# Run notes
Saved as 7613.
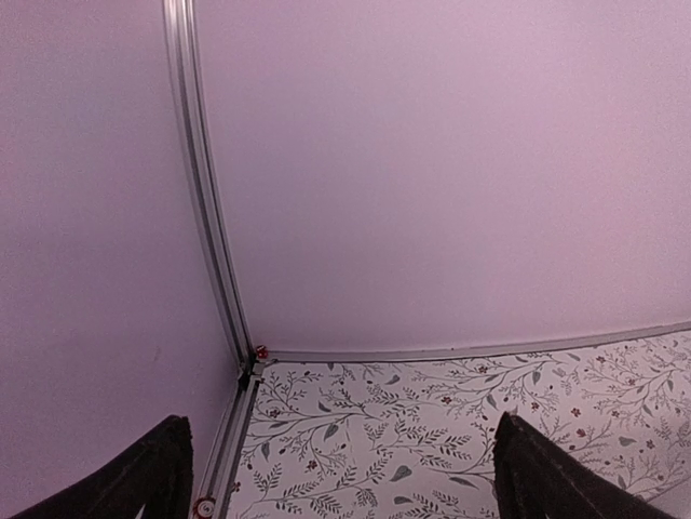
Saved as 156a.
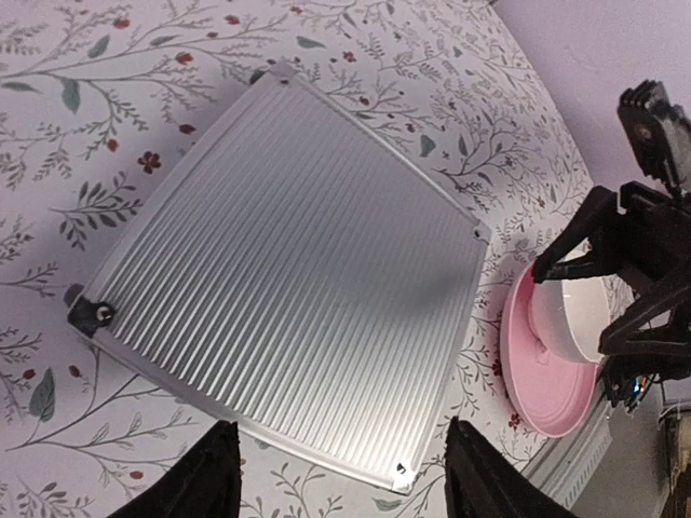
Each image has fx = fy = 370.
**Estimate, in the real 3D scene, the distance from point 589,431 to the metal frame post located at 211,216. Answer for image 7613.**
Approximately 0.646 m

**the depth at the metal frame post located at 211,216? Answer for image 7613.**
Approximately 0.504 m

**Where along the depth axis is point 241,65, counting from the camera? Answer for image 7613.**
Approximately 0.419 m

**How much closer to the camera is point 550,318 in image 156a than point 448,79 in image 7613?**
0.111 m

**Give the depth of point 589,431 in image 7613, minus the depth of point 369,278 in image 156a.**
0.214 m

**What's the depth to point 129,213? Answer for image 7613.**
Approximately 0.339 m

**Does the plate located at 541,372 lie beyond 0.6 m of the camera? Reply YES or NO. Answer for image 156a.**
NO

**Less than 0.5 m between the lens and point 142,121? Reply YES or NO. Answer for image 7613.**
YES

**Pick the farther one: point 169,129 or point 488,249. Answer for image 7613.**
Point 488,249

